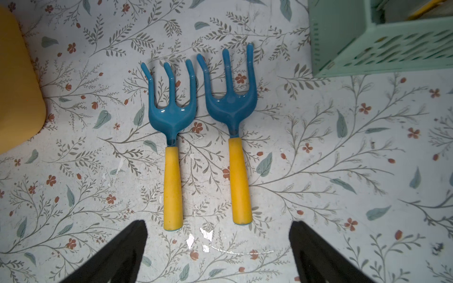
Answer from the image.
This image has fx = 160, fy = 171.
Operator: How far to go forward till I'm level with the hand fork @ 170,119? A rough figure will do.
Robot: around 16 centimeters
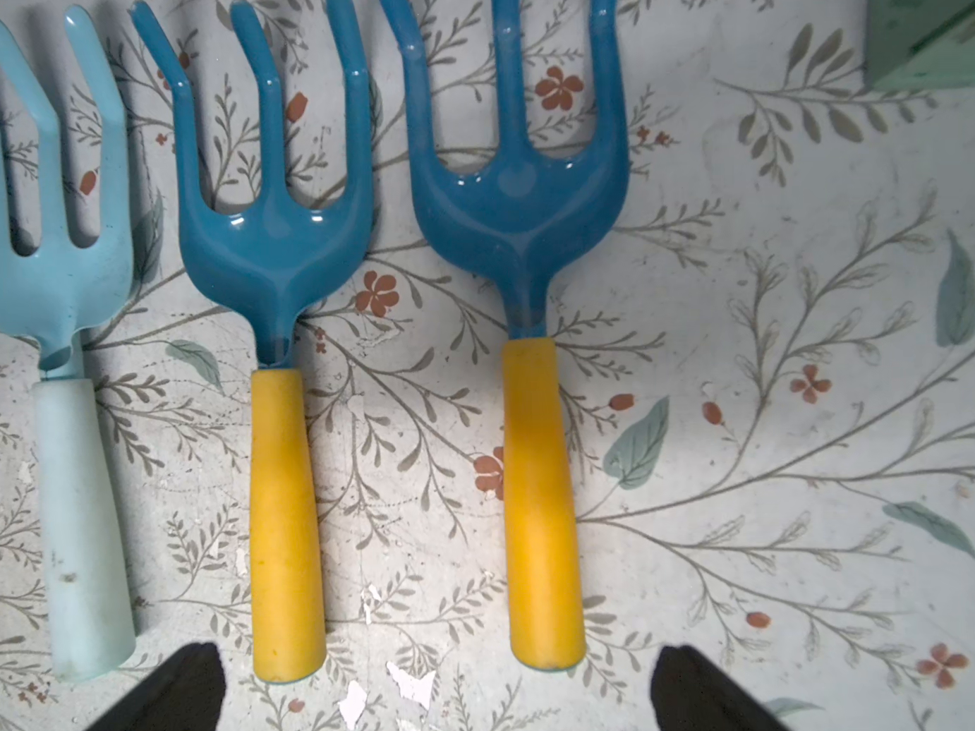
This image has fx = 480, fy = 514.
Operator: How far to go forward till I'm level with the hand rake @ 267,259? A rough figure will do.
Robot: around 11 centimeters
